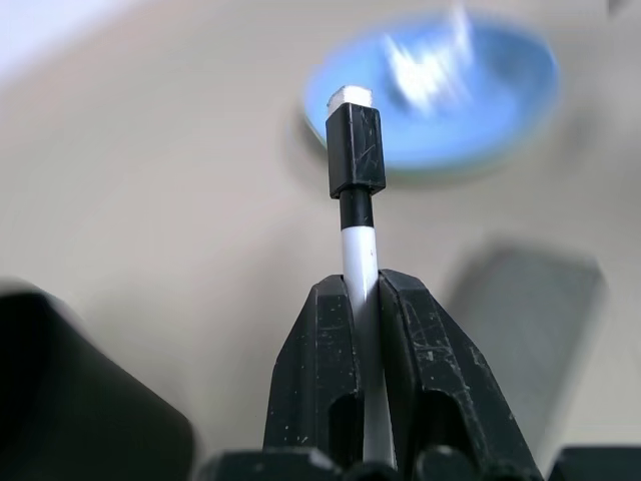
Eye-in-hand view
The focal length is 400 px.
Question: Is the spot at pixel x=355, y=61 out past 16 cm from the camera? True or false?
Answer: true

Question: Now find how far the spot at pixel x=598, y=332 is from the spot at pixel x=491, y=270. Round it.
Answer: approximately 6 cm

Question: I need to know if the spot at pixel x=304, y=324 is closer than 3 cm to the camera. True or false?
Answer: false

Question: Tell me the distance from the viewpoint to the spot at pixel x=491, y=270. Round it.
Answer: approximately 24 cm

